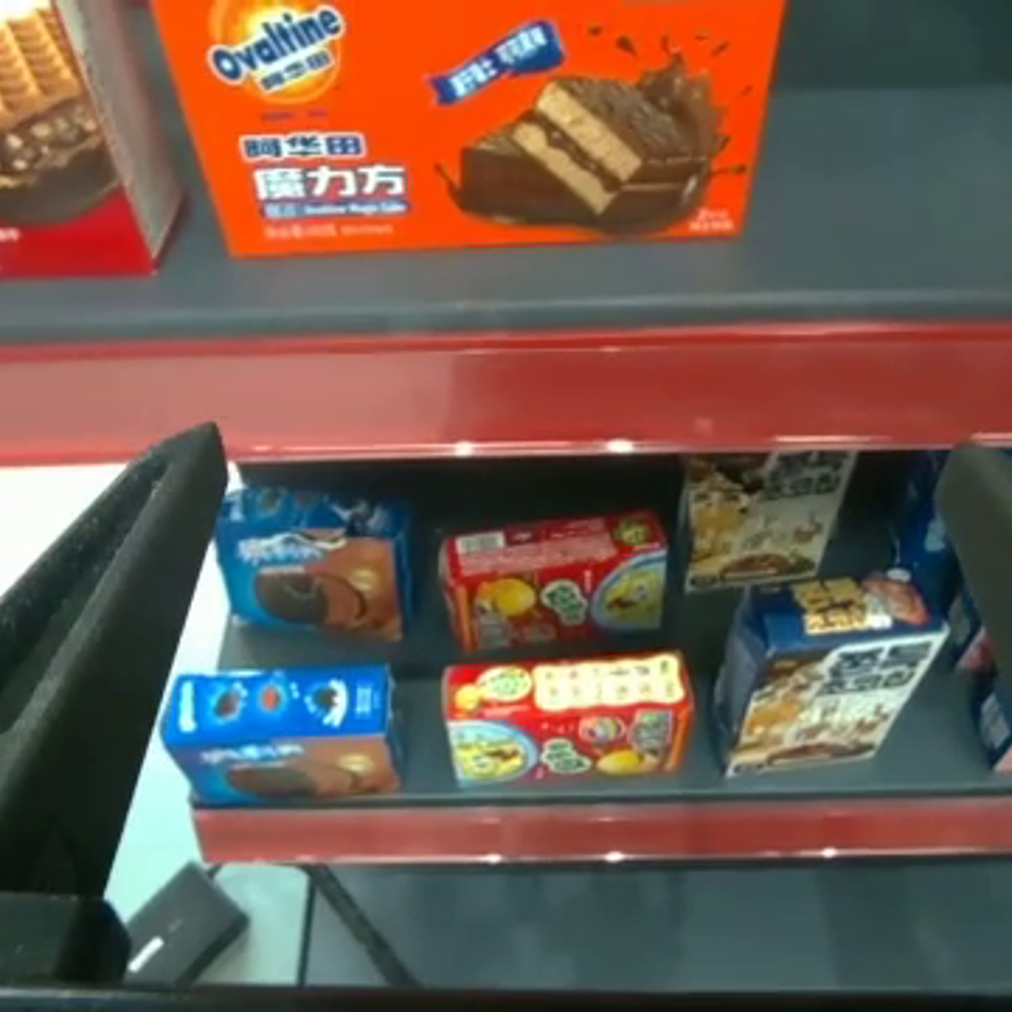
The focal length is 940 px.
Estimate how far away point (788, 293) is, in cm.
28.1
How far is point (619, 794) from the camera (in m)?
0.588
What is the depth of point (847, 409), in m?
0.286
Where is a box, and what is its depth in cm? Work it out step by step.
Location: (504, 122)
Opposite edges: (189, 127), (760, 127)
Size in pixels = 760 − 189 = 571 px
Physical size ≈ 16.3 cm
Distance from the camera = focal length × physical size ÷ size in pixels = 940 × 16.3 ÷ 571 = 26.8 cm
